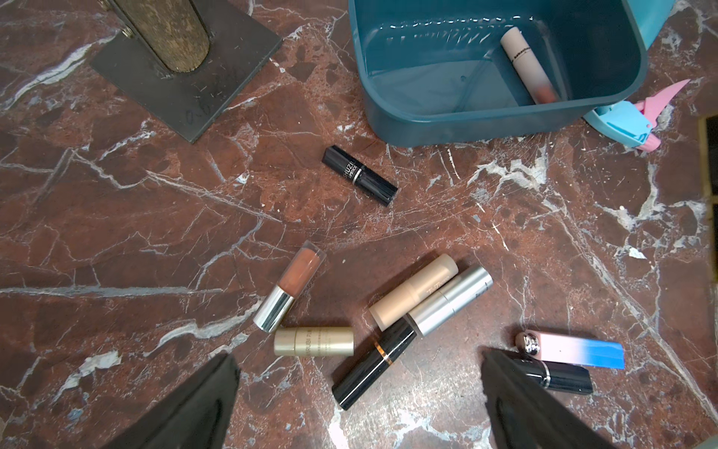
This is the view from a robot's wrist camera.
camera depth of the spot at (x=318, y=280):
23 centimeters
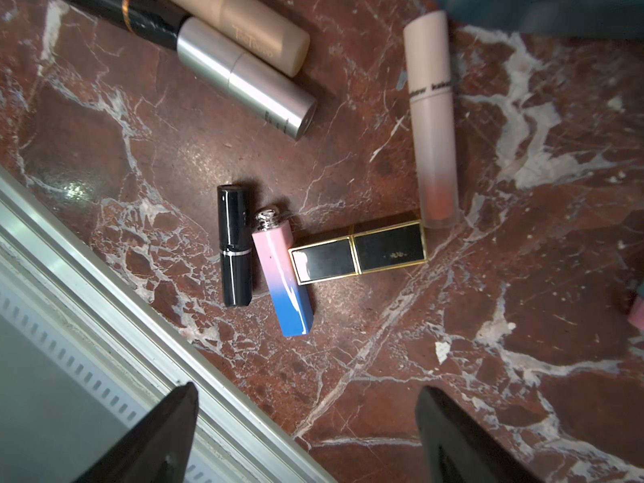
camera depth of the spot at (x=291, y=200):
17 centimeters
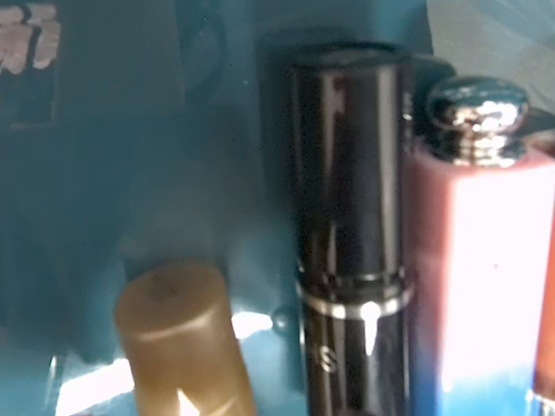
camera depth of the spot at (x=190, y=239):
11 centimeters
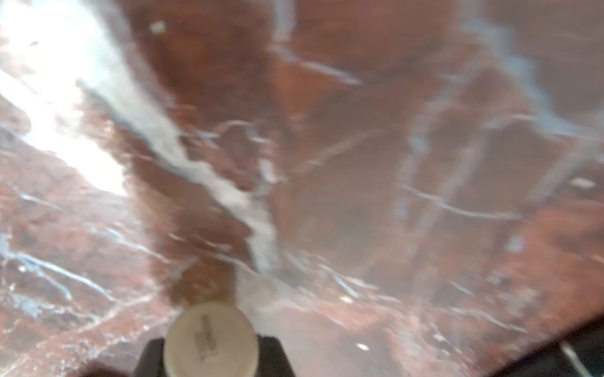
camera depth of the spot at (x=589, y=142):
9 centimeters
